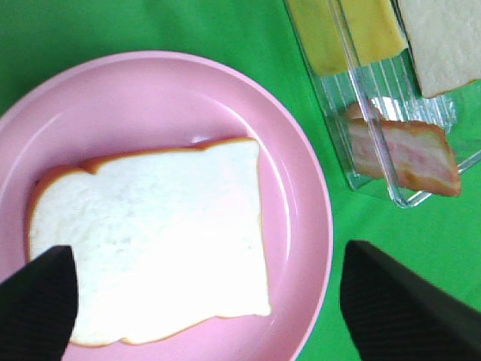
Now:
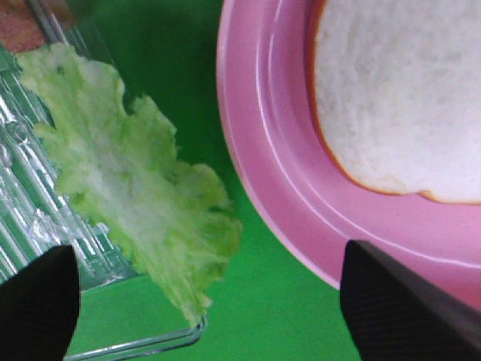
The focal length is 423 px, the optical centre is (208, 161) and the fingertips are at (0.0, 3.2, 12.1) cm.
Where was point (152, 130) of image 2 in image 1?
out of view
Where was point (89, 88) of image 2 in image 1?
out of view
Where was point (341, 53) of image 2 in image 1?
[51, 243]
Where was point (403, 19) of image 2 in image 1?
[91, 218]
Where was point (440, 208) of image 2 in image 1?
[134, 349]
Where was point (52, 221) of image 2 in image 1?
out of view
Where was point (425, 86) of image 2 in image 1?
[111, 261]
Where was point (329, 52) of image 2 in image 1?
[42, 243]
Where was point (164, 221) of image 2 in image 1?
out of view
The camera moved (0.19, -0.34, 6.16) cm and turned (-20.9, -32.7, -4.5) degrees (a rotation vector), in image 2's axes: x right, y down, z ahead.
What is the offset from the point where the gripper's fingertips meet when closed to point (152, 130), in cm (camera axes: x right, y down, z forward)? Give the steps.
Same point in image 1: out of view, so can't triangulate
Estimated depth ≈ 13.9 cm
Right of the camera = (x - centre x) × depth / focal length = (152 - 208) × 13.9 / 423 = -1.8 cm
Down from the camera = (y - centre y) × depth / focal length = (130 - 161) × 13.9 / 423 = -1.0 cm
From the fingertips = (right, down, depth) - fingertips = (-1.8, -1.0, 13.9) - (0.0, 3.2, 12.1) = (-1.8, -4.2, 1.8) cm
Would closing now pinch that exact spot? no
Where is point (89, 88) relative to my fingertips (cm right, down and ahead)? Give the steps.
Same point in image 1: out of view, so can't triangulate
Estimated depth ≈ 13.7 cm
Right of the camera = (x - centre x) × depth / focal length = (89 - 208) × 13.7 / 423 = -3.9 cm
Down from the camera = (y - centre y) × depth / focal length = (88 - 161) × 13.7 / 423 = -2.4 cm
From the fingertips = (right, down, depth) - fingertips = (-3.9, -2.4, 13.7) - (0.0, 3.2, 12.1) = (-3.9, -5.6, 1.6) cm
Would closing now pinch that exact spot? no
